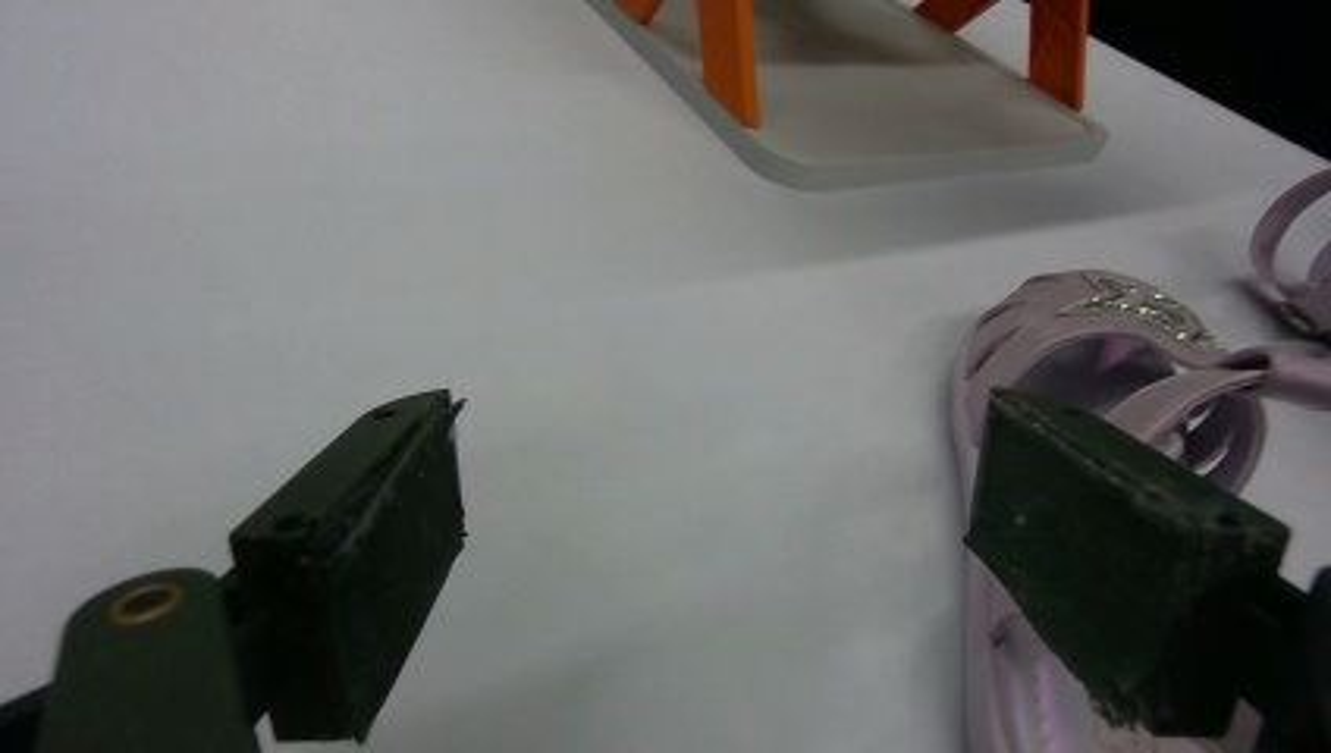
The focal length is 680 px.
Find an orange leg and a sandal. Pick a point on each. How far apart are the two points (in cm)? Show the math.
Orange leg: at (1068, 29), depth ≈ 38.8 cm
Sandal: at (1304, 305), depth ≈ 27.7 cm
Gap across the image ≈ 17.3 cm
Depth gap = 38.8 - 27.7 = 11.1 cm
Distance = sqrt(gap across the image^2 + depth gap^2) = sqrt(17.3^2 + 11.1^2) = 20.6 cm
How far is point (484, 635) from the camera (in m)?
0.13
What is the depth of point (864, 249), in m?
0.27
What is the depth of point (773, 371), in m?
0.21
